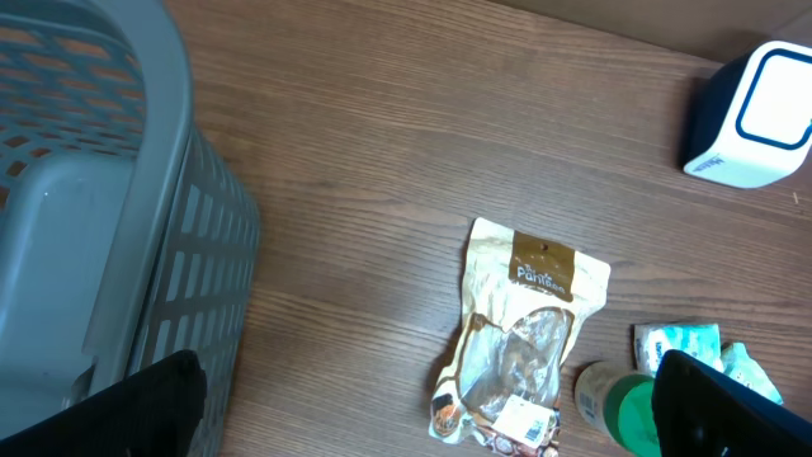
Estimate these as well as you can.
Prompt: If this photo were placed immediately to the right of another photo, would the grey slatted basket at (131, 215) be closer to the join than to this photo's outer edge? Answer in JSON.
Response: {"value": "yes"}

Prompt: If the image were flipped top to bottom before planning, on which side, right or left, would the printed barcode at (534, 432) appear? Answer in JSON.
Response: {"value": "right"}

